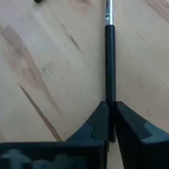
The depth of the makeup brush at column 110, row 65 is 3.7in.
The direct distance between the spot at pixel column 110, row 64 and the spot at pixel column 88, row 145 works out to 2.6in.
Relative to the camera, the spot at pixel column 62, row 47 sits at a depth of 4.1in.
Between the spot at pixel column 88, row 145 and the spot at pixel column 71, row 98, the one closer to the camera is the spot at pixel column 88, row 145.
The estimated depth of the spot at pixel column 110, row 64 from the camera is 3.7in.
In this image, the depth of the spot at pixel column 53, row 15 is roughly 4.2in.
The range from the camera to the spot at pixel column 73, row 86 is 3.9in.
The spot at pixel column 26, row 124 has a depth from the camera of 4.1in.
